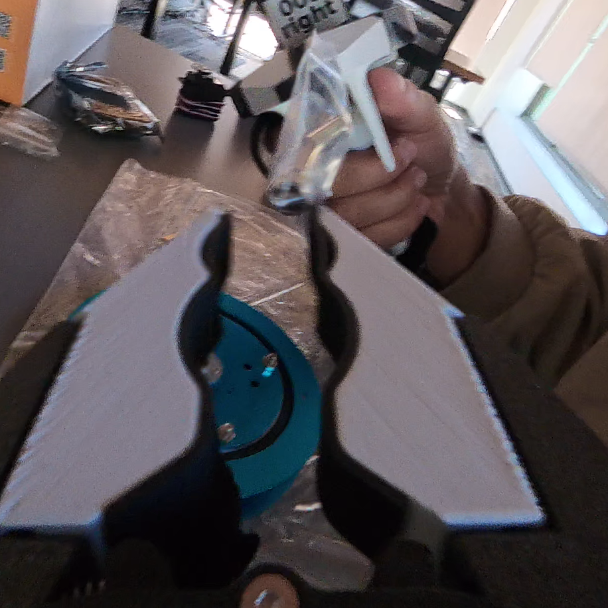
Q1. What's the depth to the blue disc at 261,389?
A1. Approximately 24.4 cm

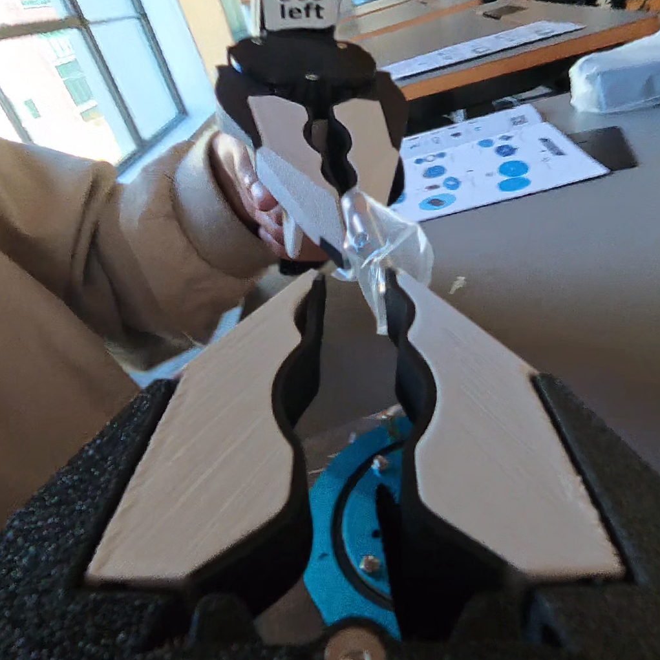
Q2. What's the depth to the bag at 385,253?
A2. Approximately 15.1 cm

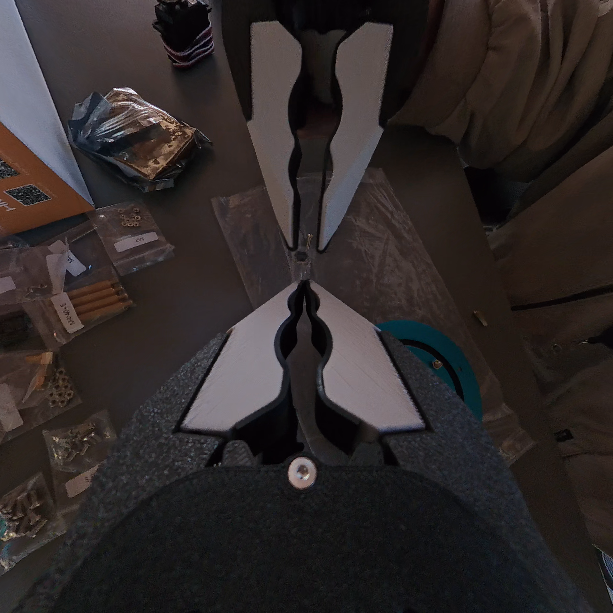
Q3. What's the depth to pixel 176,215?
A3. Approximately 21.7 cm

